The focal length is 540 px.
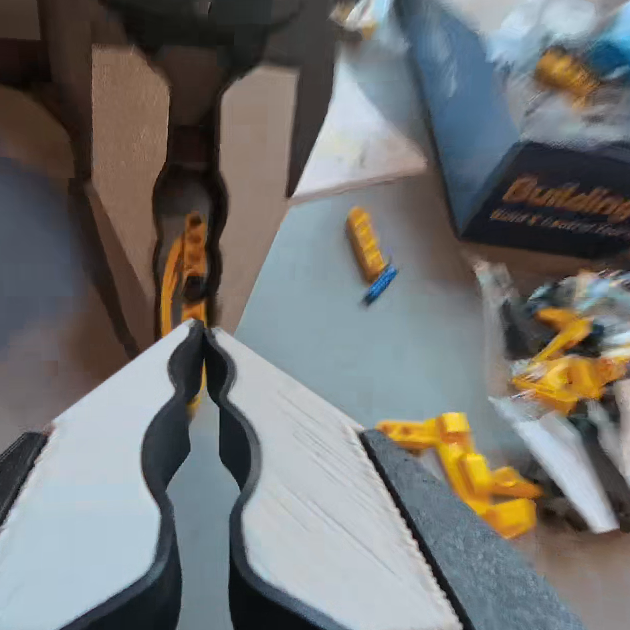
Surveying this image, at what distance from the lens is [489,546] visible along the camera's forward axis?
78 millimetres

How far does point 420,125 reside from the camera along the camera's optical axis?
364 millimetres

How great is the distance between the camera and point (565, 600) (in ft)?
0.647

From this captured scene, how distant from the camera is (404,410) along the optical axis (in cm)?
22.7

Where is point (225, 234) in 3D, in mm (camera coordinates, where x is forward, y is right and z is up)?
(183, -32, 26)

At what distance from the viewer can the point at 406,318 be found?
0.854 ft

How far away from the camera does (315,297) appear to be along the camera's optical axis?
25.1cm

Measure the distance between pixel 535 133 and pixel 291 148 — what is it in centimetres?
14.5

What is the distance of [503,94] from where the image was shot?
28.4 cm

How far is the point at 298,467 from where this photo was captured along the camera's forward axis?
0.288 feet

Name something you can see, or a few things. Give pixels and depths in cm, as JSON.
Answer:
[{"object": "dark blue box", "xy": [606, 195], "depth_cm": 28.7}, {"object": "beam", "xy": [185, 258], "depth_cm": 18.8}]

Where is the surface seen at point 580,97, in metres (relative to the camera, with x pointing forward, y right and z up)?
(0.362, 0.143, 0.118)
